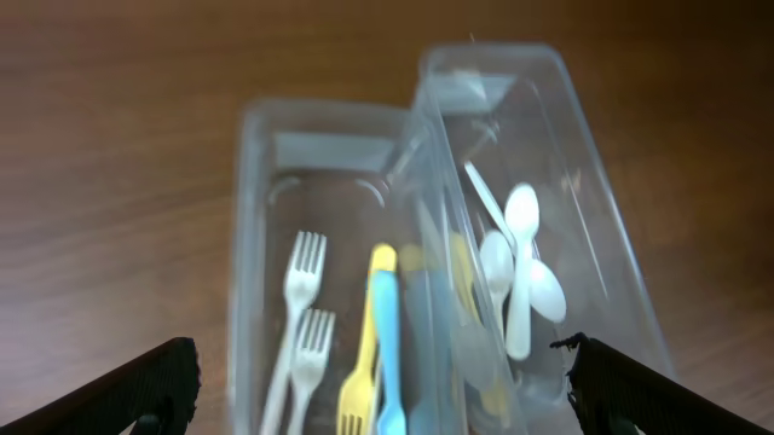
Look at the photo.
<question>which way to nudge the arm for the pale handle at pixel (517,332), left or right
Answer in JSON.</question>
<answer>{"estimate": "right"}</answer>
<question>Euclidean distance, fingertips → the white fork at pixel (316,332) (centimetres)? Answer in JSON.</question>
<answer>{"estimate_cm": 23.2}</answer>
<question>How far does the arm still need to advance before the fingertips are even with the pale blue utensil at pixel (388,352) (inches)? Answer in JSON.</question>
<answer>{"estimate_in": 6.4}</answer>
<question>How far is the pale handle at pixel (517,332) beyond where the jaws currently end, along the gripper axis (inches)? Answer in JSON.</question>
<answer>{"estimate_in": 7.7}</answer>
